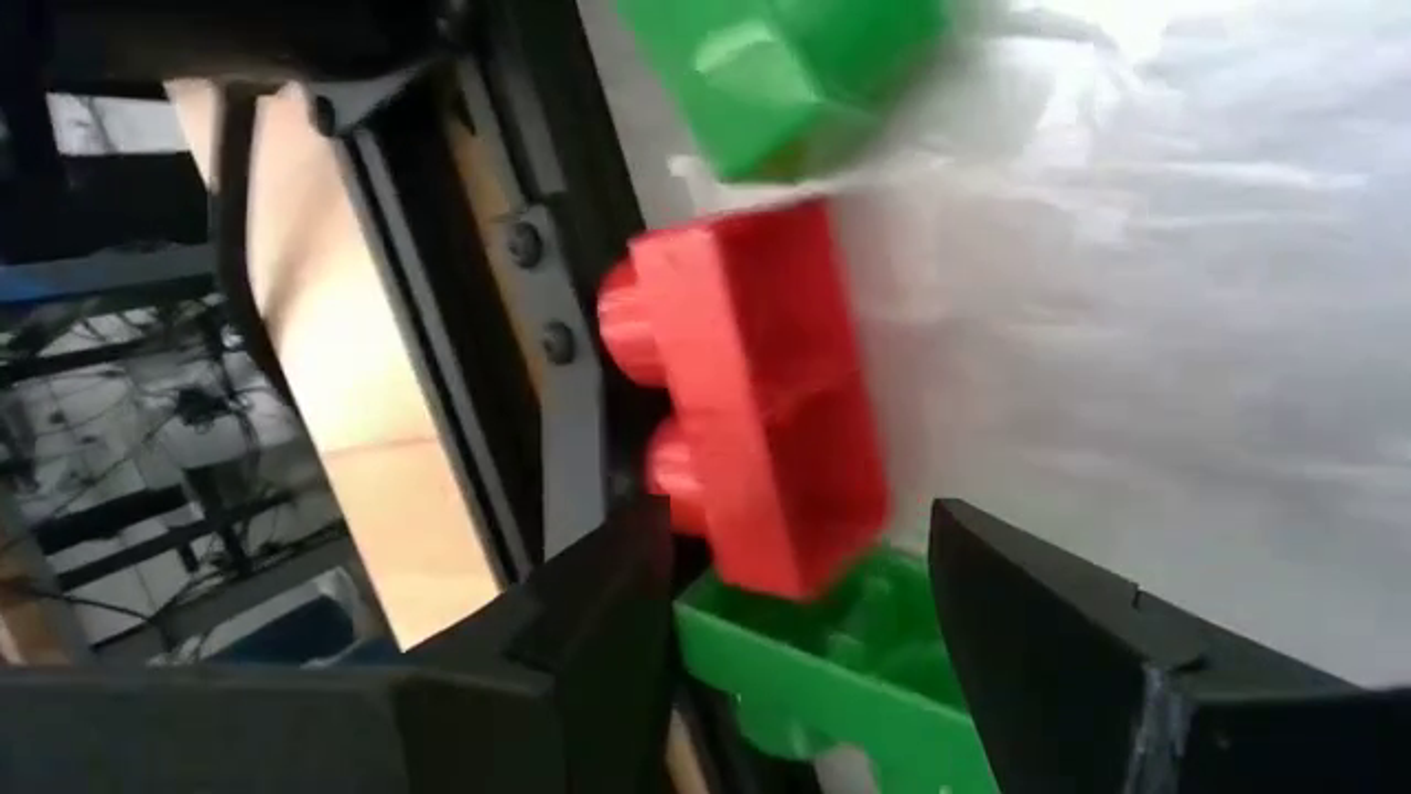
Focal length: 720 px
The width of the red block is 4.1 cm.
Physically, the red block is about 6.5 cm in length.
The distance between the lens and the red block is 11.7 cm.
